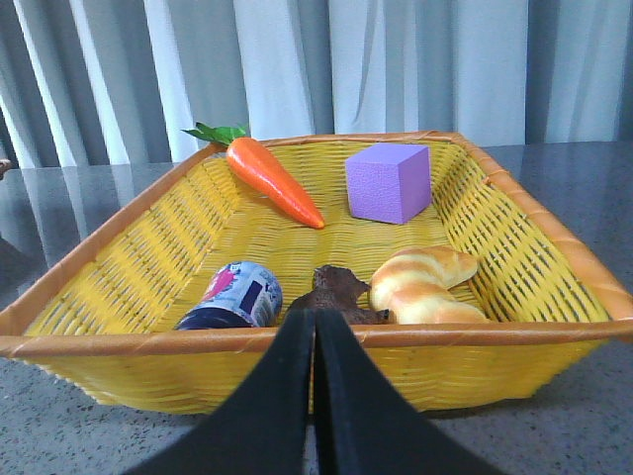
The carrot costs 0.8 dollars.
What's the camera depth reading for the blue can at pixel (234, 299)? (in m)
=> 0.263
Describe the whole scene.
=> A yellow woven basket with a brown rim sits on a grey speckled surface in front of a pale curtain. It holds a carrot, a purple block, a blue and white can, a lumpy dark brown item and a golden bread roll. A dark, thin shape rises from the bottom edge in front of the basket.
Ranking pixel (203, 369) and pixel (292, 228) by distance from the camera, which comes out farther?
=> pixel (292, 228)
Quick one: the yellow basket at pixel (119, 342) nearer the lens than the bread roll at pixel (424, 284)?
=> yes
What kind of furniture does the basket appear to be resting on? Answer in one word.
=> Table
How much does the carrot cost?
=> 0.8 dollars
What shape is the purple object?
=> A cube-like block
